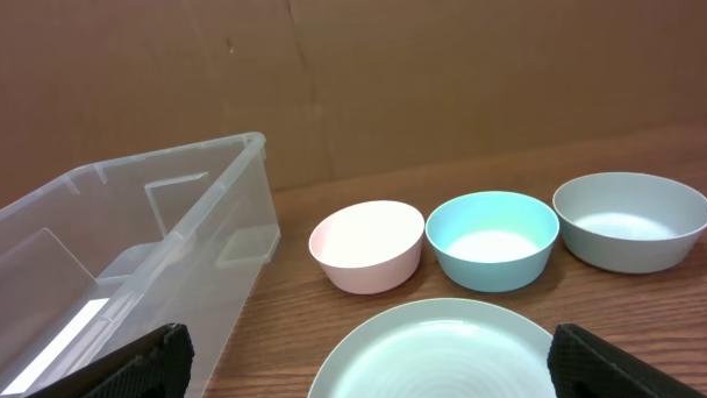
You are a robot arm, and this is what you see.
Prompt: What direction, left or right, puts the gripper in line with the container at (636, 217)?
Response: right

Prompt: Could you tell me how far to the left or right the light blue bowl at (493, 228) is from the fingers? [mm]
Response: right 136 mm

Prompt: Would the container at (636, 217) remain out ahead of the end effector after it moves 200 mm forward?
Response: yep

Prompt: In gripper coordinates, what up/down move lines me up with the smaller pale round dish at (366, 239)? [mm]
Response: down 144 mm

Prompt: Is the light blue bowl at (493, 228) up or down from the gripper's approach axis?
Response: down

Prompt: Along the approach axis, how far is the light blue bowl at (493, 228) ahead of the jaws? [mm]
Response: around 289 mm

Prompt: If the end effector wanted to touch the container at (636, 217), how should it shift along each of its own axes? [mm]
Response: right 282 mm, down 100 mm, forward 282 mm

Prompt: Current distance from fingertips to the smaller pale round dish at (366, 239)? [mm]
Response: around 345 mm

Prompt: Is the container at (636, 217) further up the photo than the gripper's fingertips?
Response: yep

